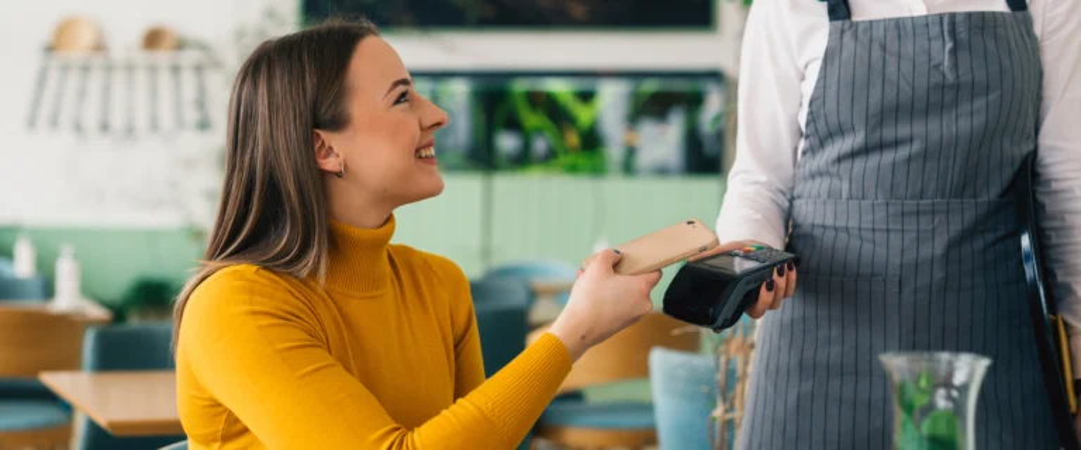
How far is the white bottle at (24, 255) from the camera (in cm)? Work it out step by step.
Endpoints: (23, 233), (23, 278)
Physical size ≈ 21.4 cm
Apparent size = 278 − 233 = 45 px
Focal length ≈ 1190 px
Distance from the camera = focal length × physical size / apparent size = 1190 × 21.4 / 45 = 565.9 cm
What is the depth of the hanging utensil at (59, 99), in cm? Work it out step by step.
Endpoints: (65, 62), (52, 128)
Physical size ≈ 37.5 cm
Apparent size = √((65 − 52)² + (128 − 62)²) = 67 px
Distance from the camera = focal length × physical size / apparent size = 1190 × 37.5 / 67 = 666.0 cm
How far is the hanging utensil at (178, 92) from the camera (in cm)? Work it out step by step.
Endpoints: (175, 63), (179, 129)
Physical size ≈ 37.1 cm
Apparent size = √((179 − 175)² + (129 − 63)²) = 66 px
Distance from the camera = focal length × physical size / apparent size = 1190 × 37.1 / 66 = 668.9 cm
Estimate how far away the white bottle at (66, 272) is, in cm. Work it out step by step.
Endpoints: (71, 244), (65, 309)
Physical size ≈ 27.9 cm
Apparent size = √((71 − 65)² + (309 − 244)²) = 65 px
Distance from the camera = focal length × physical size / apparent size = 1190 × 27.9 / 65 = 510.8 cm
